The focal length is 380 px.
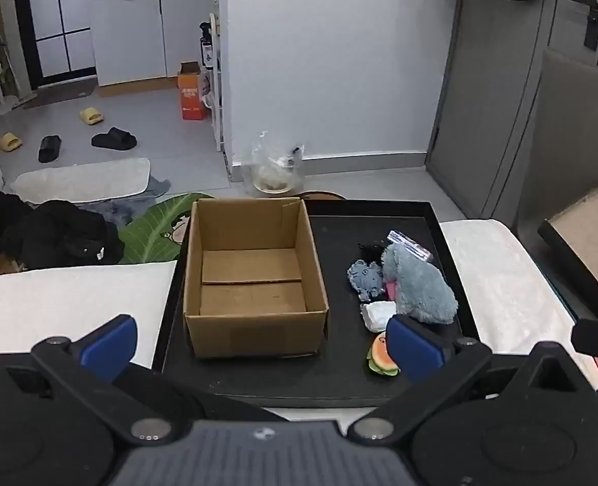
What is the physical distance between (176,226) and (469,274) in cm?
100.9

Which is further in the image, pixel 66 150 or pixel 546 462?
pixel 66 150

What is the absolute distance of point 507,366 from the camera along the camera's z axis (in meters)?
0.08

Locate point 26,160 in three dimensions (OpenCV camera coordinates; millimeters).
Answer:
(-1372, -409, 1524)

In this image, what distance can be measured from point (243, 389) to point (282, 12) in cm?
116.3

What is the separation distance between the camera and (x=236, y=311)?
1.563 feet

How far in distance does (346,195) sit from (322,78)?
1.527 ft

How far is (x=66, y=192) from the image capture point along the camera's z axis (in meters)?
1.35

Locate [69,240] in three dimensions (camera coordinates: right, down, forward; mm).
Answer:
(-674, -2, 971)

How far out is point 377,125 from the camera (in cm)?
150.3

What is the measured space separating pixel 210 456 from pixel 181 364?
40.3cm

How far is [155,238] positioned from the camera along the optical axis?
121.4 centimetres

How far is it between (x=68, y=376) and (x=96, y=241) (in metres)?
1.09

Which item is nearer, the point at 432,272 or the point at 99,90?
the point at 432,272

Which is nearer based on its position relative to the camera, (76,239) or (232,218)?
(232,218)

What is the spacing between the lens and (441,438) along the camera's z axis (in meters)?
0.06

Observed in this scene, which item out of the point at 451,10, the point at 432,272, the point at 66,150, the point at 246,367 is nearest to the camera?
the point at 246,367

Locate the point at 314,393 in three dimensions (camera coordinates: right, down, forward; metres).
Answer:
(0.020, 0.172, 0.410)

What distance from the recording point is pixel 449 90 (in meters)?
1.41

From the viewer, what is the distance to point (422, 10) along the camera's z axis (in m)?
1.18

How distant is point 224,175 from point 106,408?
1515mm

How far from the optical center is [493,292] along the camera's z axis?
520 mm

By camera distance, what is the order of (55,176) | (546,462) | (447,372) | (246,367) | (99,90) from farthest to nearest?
(99,90), (55,176), (246,367), (447,372), (546,462)
